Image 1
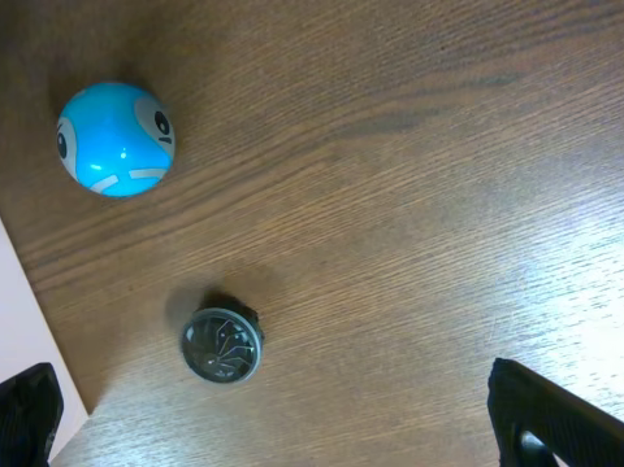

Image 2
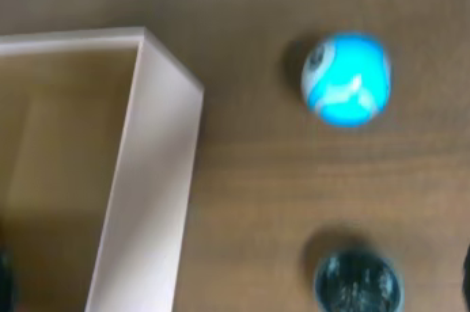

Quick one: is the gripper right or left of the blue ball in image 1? right
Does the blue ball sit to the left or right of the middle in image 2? right
